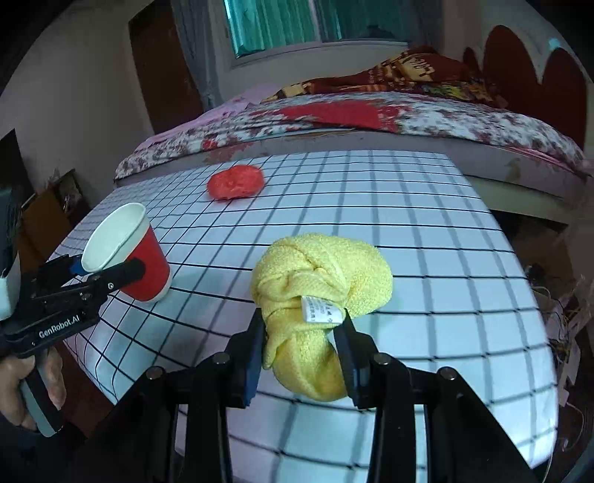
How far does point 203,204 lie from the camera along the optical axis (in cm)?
37.8

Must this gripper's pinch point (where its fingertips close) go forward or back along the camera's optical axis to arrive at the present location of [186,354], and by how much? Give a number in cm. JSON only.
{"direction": "forward", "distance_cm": 3.9}

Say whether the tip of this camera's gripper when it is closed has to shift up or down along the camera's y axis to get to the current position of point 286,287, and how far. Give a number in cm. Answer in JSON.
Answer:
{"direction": "up", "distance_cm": 2.2}

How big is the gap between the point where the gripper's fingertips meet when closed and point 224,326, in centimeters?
9.0

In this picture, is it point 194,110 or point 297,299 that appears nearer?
point 297,299

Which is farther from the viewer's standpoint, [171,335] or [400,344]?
[171,335]

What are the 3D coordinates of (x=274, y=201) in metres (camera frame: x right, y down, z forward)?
(-0.035, -0.079, 0.329)

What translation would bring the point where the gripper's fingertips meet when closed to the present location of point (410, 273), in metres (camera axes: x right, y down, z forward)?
(0.099, -0.021, 0.057)

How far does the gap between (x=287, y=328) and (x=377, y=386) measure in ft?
0.142

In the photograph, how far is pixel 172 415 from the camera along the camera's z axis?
5.5 centimetres

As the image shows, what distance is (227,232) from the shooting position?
294 millimetres

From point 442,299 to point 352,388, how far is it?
0.440 feet

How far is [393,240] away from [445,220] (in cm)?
8.1

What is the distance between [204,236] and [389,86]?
131.1 cm

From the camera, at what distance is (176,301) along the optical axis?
8.54 inches

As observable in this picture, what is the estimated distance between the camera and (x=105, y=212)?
1.711 feet

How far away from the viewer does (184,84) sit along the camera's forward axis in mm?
1567

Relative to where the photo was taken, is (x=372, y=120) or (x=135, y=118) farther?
(x=135, y=118)

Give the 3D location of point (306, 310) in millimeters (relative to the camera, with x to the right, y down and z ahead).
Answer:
(3, 23, 92)

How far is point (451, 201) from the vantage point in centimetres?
25.3

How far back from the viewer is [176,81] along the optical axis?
5.057 feet

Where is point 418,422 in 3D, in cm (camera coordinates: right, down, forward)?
(7.5, 10.5, 10.0)

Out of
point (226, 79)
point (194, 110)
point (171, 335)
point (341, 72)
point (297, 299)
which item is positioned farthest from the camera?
point (194, 110)

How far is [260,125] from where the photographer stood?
0.527 meters

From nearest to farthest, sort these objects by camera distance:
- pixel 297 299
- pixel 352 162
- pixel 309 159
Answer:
pixel 297 299
pixel 352 162
pixel 309 159

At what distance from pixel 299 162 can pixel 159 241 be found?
0.303 m

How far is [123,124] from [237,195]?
2754 mm
